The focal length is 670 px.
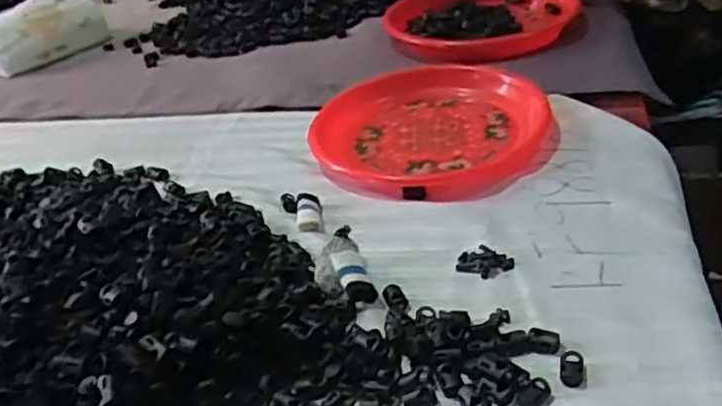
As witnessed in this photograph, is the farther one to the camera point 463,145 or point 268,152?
point 268,152

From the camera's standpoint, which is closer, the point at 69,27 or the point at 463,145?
the point at 463,145

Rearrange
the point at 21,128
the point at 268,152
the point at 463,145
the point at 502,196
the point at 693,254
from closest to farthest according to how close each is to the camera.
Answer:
the point at 693,254 < the point at 502,196 < the point at 463,145 < the point at 268,152 < the point at 21,128

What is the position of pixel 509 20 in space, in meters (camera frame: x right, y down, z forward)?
(0.164, -0.200, 0.728)

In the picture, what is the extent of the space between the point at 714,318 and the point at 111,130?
637mm

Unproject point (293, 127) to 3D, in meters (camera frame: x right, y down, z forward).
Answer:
(-0.065, -0.076, 0.699)

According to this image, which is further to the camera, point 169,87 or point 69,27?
point 69,27

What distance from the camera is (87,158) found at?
72.4 cm

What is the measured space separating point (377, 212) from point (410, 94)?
0.541 ft

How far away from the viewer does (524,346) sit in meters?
0.397

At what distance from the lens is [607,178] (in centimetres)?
50.7

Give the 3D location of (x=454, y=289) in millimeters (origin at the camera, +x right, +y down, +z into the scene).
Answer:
(67, 62, 464)

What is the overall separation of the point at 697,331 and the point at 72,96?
0.778m

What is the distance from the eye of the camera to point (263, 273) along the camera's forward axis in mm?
473

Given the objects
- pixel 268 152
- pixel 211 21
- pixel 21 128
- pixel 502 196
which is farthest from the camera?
pixel 211 21

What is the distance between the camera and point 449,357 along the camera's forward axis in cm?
39.6

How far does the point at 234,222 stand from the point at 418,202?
147 millimetres

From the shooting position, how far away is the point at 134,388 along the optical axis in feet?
1.223

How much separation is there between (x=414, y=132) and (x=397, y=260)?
173mm

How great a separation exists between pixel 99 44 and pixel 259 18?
9.60 inches

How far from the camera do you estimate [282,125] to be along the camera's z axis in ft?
2.319

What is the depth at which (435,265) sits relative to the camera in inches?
19.16

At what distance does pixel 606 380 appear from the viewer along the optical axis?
0.366 m
